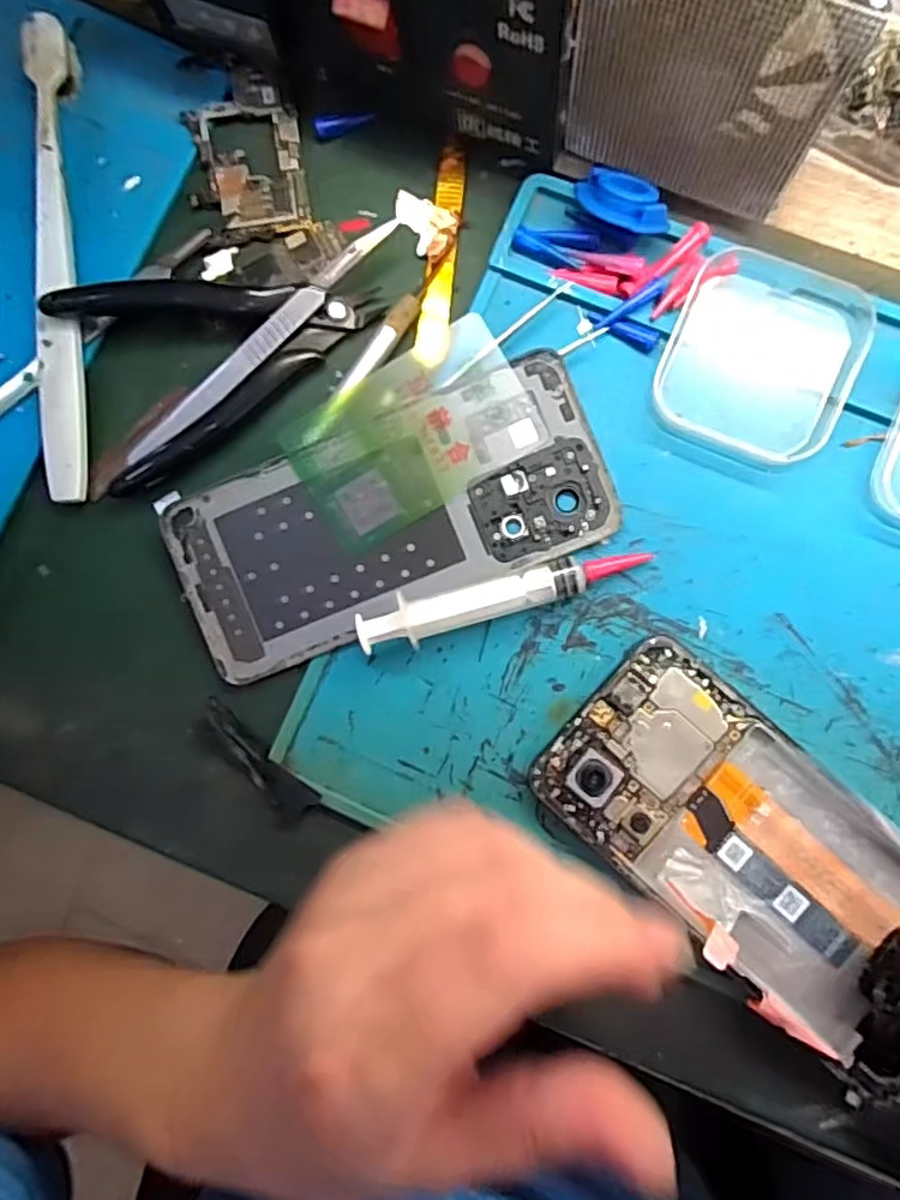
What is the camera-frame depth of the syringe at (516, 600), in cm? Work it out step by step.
Opposite edges: (356, 633), (652, 560)
Actual size parallel to the image plane ~ 10.7 cm
Size in pixels = sqrt((652 - 356)**2 + (633 - 560)**2) = 305 px
Focal length ~ 680 px
Depth = focal length * actual size / size in pixels = 680 * 10.7 / 305 = 23.9 cm
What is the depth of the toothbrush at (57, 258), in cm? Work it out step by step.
Opposite edges: (45, 12), (70, 504)
Actual size parallel to the image plane ~ 18.6 cm
Size in pixels = sqrt((70 - 45)**2 + (504 - 12)**2) = 493 px
Depth = focal length * actual size / size in pixels = 680 * 18.6 / 493 = 25.7 cm
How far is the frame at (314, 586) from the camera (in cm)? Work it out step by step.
Opposite edges: (184, 600), (592, 434)
Actual size parallel to the image plane ~ 16.1 cm
Size in pixels = sqrt((592 - 184)**2 + (600 - 434)**2) = 440 px
Depth = focal length * actual size / size in pixels = 680 * 16.1 / 440 = 24.9 cm
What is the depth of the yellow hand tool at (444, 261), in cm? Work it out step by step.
Opposite edges: (458, 144), (428, 368)
Actual size parallel to the image plane ~ 8.6 cm
Size in pixels = sqrt((458 - 428)**2 + (368 - 144)**2) = 226 px
Depth = focal length * actual size / size in pixels = 680 * 8.6 / 226 = 25.9 cm
